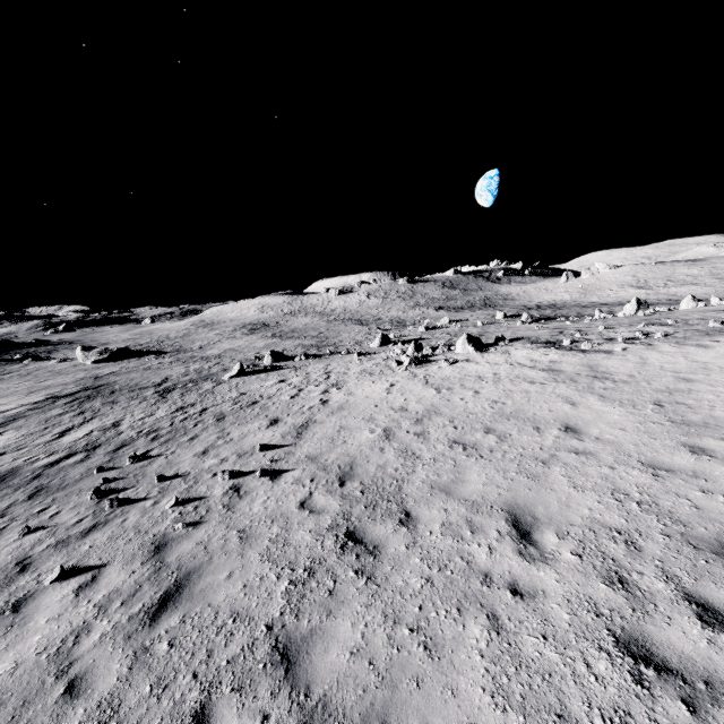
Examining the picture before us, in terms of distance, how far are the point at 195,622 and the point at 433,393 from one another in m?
10.7

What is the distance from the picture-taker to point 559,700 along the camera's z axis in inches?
142

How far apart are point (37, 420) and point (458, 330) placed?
35787 mm

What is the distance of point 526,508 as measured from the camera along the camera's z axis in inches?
255

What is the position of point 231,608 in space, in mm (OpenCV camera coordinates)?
(-1957, 3685, 5422)

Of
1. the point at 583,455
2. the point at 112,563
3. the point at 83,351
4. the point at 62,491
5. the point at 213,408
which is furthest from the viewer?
the point at 83,351

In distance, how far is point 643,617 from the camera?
166 inches

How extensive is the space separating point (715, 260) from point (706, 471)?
8936 centimetres

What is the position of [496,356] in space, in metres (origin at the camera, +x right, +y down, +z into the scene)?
(6.77, -0.26, 18.28)

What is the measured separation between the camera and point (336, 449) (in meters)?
10.5

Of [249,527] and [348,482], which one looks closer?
[249,527]

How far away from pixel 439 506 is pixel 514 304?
71.6 metres

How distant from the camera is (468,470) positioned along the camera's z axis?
8.10 metres

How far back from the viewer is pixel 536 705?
3600mm

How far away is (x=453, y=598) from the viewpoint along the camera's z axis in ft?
16.2

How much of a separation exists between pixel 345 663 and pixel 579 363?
1341cm

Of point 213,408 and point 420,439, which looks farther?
point 213,408

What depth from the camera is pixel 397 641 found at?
14.7 feet

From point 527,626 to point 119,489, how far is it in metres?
10.8

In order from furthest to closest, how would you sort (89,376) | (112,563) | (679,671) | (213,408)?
(89,376) → (213,408) → (112,563) → (679,671)

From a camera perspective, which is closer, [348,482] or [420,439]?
[348,482]

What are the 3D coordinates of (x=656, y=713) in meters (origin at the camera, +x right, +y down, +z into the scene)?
(2.74, 3.26, 3.36)

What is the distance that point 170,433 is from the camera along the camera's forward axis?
15422mm
